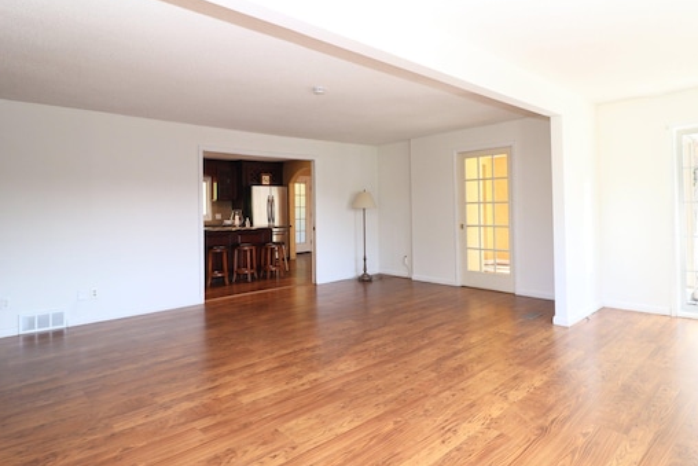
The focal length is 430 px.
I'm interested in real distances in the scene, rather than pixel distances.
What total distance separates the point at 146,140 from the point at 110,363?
2835mm

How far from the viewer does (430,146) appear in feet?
22.3

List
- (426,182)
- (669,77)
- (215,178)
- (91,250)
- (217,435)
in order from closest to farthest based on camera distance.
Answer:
(217,435) → (669,77) → (91,250) → (426,182) → (215,178)

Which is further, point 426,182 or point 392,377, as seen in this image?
point 426,182

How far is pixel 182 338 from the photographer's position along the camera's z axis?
436cm

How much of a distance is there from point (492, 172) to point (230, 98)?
3.78 meters

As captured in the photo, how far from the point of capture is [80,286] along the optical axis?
5048 mm

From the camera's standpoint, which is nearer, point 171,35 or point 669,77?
point 171,35

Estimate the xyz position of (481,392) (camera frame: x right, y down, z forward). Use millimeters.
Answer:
(896, 1066, 2881)

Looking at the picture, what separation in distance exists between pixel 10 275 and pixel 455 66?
484 centimetres

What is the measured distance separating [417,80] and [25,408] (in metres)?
3.75

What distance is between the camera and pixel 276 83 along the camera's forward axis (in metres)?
3.87

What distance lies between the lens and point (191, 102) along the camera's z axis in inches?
180

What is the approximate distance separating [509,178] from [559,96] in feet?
5.95

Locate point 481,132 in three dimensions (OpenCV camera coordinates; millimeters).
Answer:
(1950, -1473, 6103)

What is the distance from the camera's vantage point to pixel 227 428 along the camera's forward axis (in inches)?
102

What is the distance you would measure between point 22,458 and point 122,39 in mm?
2515

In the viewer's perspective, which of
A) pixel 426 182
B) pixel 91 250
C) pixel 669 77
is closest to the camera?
pixel 669 77

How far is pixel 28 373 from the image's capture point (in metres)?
3.60

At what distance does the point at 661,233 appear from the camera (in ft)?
14.6

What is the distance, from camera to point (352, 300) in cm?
586

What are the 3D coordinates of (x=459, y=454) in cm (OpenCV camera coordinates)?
(57, 112, 221)

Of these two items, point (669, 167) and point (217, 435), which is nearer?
point (217, 435)
